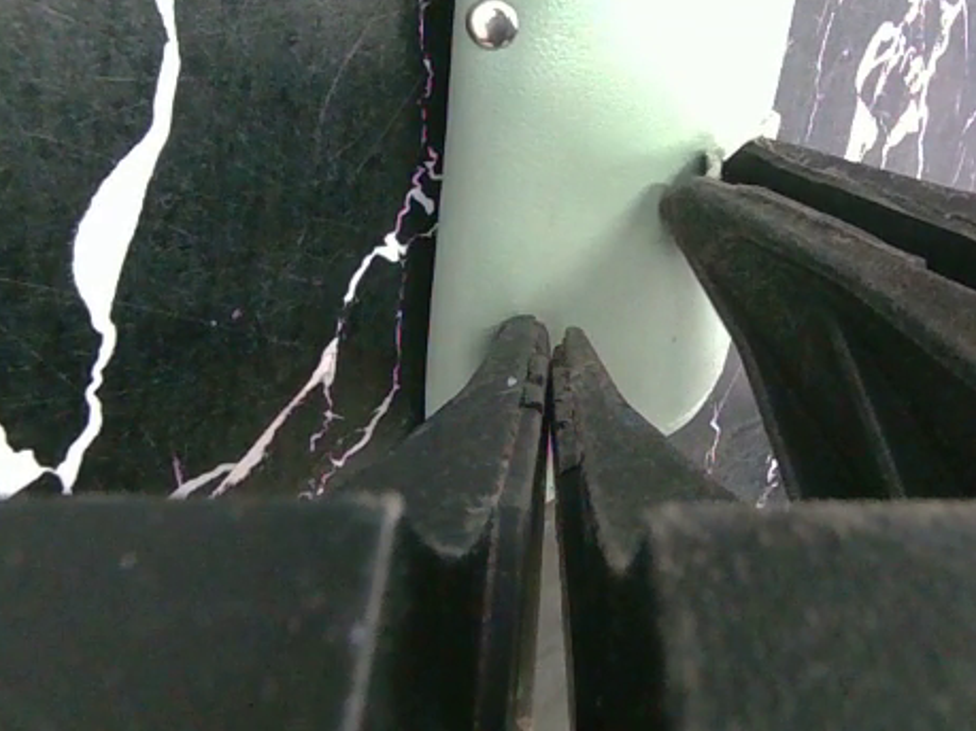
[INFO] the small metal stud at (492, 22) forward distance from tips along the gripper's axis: 1.9 centimeters
